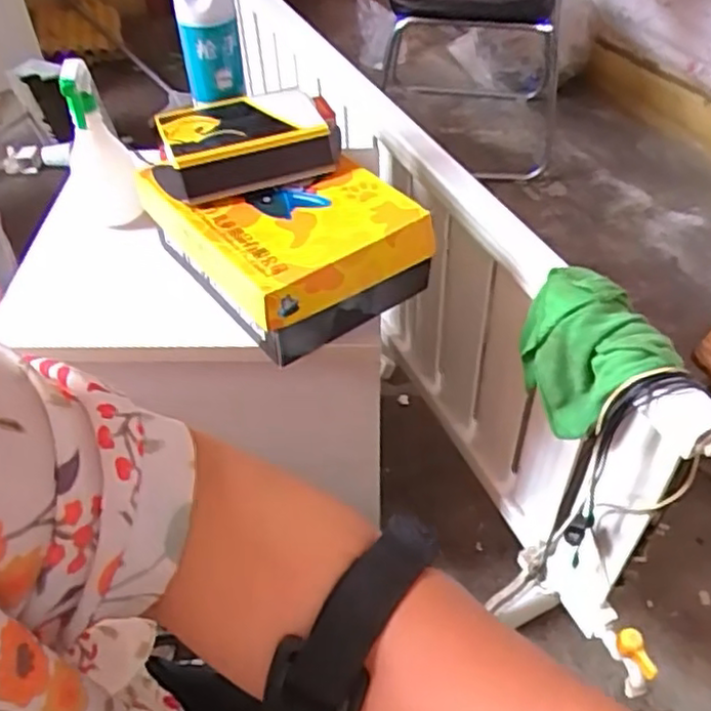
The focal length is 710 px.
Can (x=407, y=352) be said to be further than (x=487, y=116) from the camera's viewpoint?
No

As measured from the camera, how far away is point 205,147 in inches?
28.65

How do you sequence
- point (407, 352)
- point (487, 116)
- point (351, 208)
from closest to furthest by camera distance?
point (351, 208)
point (407, 352)
point (487, 116)

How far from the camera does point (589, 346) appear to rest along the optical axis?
27.53 inches

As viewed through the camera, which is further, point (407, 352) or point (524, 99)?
point (524, 99)

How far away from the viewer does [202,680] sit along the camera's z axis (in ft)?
1.504

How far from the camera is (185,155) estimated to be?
0.705 meters

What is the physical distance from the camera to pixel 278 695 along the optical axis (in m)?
0.251

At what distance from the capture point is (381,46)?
208.6cm

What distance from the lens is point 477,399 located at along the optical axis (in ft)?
3.498

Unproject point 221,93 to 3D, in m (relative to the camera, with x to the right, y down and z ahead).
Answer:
(-0.150, -0.295, 0.799)

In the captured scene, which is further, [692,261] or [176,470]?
[692,261]

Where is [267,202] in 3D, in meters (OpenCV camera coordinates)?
(-0.093, -0.162, 0.750)

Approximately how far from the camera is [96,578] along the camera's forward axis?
0.264 meters

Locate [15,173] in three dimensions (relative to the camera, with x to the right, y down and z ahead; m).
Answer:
(-0.891, -0.477, 1.862)

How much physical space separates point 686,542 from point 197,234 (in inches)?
36.75

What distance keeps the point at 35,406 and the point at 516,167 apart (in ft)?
5.870

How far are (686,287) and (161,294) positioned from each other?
123.9 centimetres

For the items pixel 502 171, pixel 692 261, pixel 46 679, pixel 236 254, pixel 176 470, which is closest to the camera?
pixel 46 679

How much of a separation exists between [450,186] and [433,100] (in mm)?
1421

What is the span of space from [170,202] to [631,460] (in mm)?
558

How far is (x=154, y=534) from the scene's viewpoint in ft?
0.899

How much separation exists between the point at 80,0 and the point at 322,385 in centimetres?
184.7
